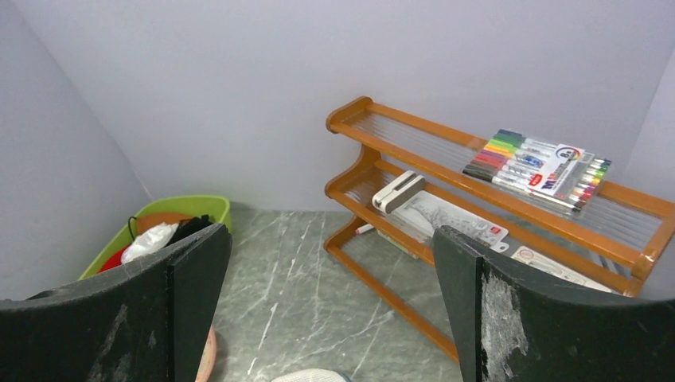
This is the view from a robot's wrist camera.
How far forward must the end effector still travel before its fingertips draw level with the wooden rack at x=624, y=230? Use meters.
About 0.113 meters.
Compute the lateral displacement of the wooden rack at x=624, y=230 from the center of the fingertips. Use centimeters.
29.3 centimeters to the right to line up with the wooden rack at x=624, y=230.
